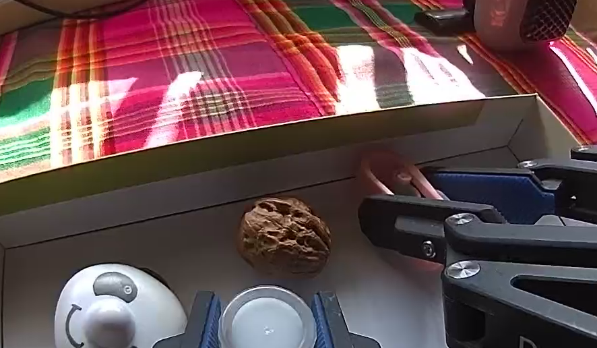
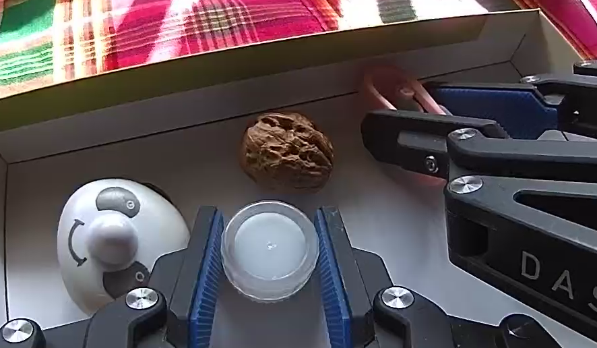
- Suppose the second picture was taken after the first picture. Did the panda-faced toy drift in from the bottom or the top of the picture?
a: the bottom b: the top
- a
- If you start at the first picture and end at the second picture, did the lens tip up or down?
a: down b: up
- a
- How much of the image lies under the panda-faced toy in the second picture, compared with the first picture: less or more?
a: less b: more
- b
